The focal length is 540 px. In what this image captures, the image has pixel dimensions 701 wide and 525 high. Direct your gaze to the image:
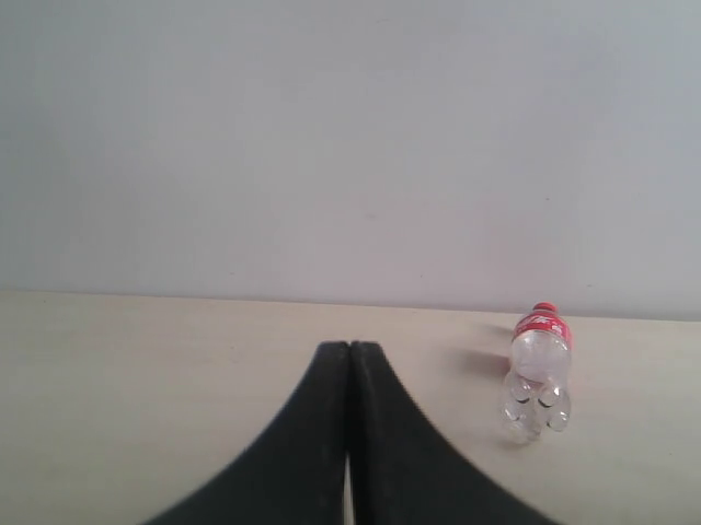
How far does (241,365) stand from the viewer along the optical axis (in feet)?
1.839

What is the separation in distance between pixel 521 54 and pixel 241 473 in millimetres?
663

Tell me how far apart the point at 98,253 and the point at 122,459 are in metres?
0.348

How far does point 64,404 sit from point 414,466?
0.492 metres

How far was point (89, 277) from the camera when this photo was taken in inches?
27.82

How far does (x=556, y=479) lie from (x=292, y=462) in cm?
44.7

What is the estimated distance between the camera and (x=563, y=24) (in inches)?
24.99

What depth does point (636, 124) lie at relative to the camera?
683 mm

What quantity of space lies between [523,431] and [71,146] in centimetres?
58.6

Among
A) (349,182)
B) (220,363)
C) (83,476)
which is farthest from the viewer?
(349,182)

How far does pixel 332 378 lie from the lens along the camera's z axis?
9.6 centimetres

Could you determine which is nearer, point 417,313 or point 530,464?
point 530,464

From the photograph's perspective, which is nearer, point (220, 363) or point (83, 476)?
point (83, 476)

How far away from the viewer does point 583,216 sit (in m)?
0.725

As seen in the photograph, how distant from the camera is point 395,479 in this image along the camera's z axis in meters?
0.067

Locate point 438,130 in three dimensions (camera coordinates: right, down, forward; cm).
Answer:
(11.2, -13.3, 66.9)

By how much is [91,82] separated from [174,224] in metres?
0.189

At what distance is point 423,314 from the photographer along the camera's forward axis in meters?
0.725

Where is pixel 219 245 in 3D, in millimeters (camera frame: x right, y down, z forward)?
(-168, 10, 704)

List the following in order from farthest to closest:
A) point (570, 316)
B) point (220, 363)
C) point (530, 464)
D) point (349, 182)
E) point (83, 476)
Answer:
point (570, 316), point (349, 182), point (220, 363), point (530, 464), point (83, 476)

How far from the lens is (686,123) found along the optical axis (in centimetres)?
68.7

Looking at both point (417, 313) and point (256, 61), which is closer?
point (256, 61)

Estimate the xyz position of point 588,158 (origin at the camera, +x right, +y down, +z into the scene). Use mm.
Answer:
(307, -103, 695)
